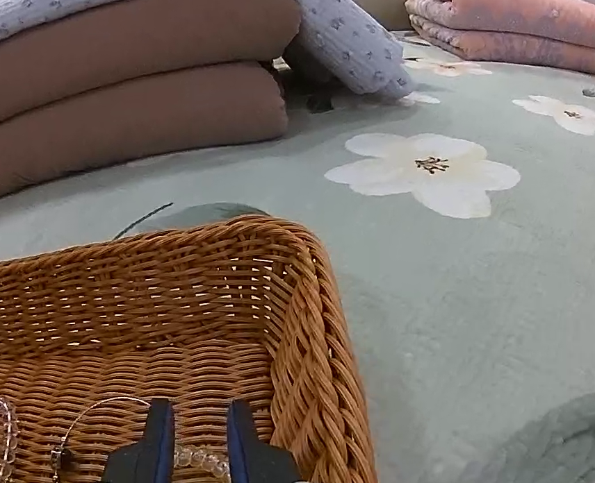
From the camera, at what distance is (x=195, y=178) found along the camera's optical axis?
44.6 centimetres

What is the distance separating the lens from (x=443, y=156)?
434 mm

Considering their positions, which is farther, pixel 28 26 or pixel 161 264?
pixel 28 26

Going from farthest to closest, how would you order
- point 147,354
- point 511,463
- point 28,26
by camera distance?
point 28,26
point 147,354
point 511,463

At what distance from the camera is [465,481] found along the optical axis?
0.153 m

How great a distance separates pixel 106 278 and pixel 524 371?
9.16 inches

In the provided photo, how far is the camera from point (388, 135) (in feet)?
1.626

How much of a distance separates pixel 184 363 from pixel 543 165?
0.416m

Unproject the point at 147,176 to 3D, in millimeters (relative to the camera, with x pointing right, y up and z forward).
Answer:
(-169, 78, 469)

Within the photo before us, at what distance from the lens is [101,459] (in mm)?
156

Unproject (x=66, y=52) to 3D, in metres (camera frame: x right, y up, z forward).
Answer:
(-0.271, 0.252, 0.444)

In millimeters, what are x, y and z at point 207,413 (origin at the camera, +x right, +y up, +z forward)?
(-40, -79, 182)

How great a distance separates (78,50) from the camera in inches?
17.57

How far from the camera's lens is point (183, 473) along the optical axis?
0.511ft

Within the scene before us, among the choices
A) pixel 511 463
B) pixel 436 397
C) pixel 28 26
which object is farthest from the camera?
pixel 28 26

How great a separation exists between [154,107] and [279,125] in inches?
6.02

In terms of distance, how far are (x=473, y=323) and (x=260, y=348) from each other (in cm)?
12.4

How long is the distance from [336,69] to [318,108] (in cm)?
7.1

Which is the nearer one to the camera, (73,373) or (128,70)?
(73,373)

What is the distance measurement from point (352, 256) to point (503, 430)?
15.7cm

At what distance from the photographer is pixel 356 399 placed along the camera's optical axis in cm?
12.4

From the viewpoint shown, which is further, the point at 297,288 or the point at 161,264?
the point at 161,264

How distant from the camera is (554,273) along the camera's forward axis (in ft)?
0.855
